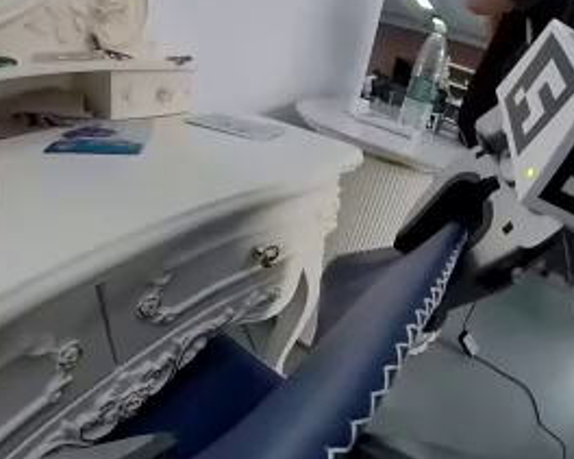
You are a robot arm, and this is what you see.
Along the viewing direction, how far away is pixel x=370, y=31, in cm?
Approx. 151.6 cm
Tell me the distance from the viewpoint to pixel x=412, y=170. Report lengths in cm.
Approx. 76.7 cm
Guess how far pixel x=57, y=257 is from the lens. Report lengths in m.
Approx. 0.186 m
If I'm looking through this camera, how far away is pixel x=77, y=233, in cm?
Approx. 21.1 cm
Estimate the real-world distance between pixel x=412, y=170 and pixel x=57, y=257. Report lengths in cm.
Approx. 75.0 cm
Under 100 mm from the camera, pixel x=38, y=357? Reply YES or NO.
NO
